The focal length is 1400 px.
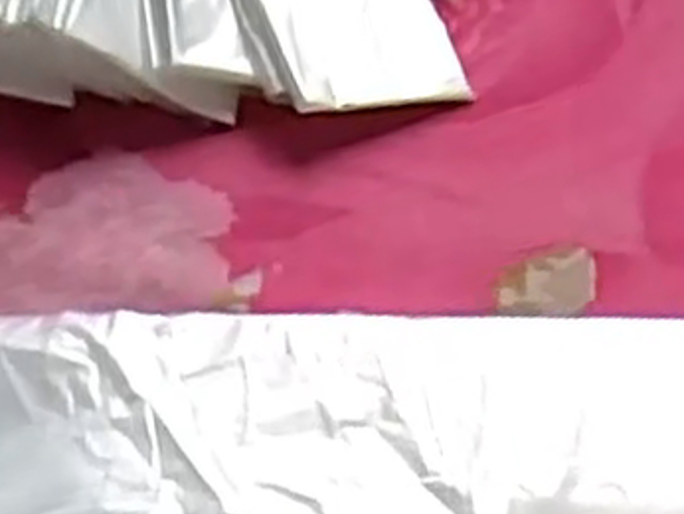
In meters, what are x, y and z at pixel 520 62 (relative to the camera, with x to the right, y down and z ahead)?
(0.062, -0.067, 0.476)

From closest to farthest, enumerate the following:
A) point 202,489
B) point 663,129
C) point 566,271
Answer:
point 202,489 → point 566,271 → point 663,129

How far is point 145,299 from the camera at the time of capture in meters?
0.408

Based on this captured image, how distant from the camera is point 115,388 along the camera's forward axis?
38.1 centimetres

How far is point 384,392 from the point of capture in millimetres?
383

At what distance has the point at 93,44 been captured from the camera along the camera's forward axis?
43.3cm

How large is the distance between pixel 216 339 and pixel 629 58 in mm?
185

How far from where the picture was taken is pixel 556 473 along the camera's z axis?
0.365m

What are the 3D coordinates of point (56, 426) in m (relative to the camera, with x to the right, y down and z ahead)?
(-0.075, 0.044, 0.375)

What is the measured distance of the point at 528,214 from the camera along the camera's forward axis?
0.434 meters

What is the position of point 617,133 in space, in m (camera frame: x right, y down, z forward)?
(0.092, -0.041, 0.460)

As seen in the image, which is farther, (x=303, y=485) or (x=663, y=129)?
(x=663, y=129)

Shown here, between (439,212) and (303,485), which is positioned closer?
(303,485)

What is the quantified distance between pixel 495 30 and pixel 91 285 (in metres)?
0.170

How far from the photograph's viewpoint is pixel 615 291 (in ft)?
1.362

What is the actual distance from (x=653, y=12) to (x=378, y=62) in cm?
11.0

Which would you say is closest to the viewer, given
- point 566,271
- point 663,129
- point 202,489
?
point 202,489

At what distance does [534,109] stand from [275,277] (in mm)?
112

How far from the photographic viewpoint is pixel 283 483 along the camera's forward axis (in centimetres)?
36.4

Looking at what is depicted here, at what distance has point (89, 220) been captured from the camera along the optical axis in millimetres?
428

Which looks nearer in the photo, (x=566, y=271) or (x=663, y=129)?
(x=566, y=271)

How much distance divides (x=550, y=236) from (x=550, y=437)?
0.078 meters

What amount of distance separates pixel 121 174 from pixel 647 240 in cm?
16.5
